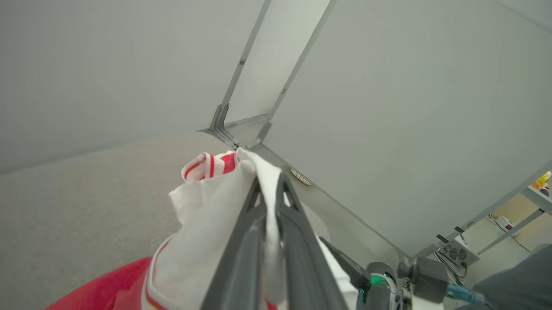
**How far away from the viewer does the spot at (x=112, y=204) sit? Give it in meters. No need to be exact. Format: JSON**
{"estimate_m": 0.32}

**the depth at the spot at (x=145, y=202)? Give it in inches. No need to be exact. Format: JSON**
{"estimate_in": 14}

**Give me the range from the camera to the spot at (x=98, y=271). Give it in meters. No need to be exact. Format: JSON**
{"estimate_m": 0.24}

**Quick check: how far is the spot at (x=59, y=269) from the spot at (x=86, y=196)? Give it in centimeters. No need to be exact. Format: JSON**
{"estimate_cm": 12}

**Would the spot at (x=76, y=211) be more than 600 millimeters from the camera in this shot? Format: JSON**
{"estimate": false}

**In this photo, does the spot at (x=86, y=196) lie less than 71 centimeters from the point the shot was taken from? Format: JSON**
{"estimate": true}

